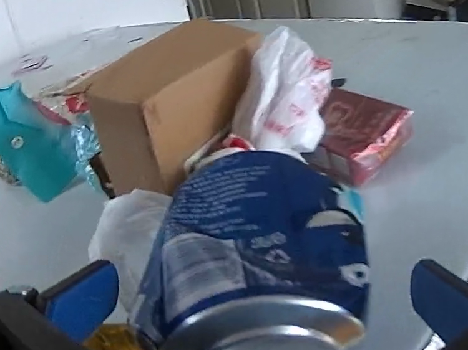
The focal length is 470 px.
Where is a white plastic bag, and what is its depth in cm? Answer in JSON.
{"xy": [287, 91], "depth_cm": 25.8}
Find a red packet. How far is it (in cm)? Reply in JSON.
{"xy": [367, 128], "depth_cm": 26.8}
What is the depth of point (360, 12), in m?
2.258
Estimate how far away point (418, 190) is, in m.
0.250
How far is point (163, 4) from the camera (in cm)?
142.8
